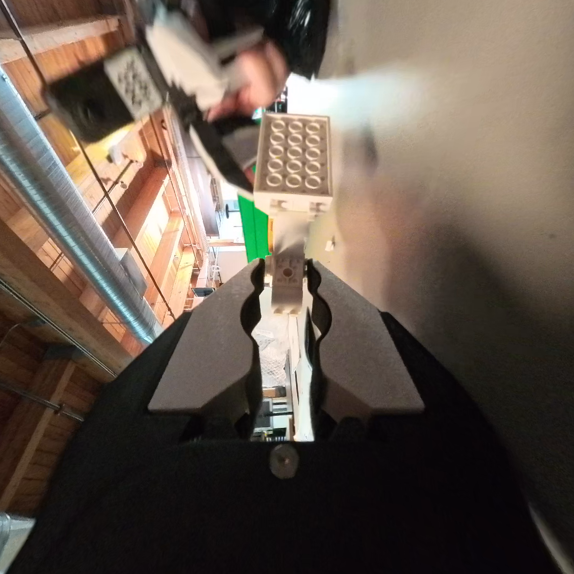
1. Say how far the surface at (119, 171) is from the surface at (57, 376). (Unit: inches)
142.4 inches
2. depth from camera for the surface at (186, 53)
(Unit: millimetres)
124 millimetres
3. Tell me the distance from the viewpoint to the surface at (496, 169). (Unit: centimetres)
6.0 centimetres
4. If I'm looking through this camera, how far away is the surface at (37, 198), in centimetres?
210.5 centimetres
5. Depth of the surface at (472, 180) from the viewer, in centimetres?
6.8 centimetres
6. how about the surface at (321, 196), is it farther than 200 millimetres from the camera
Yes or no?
no
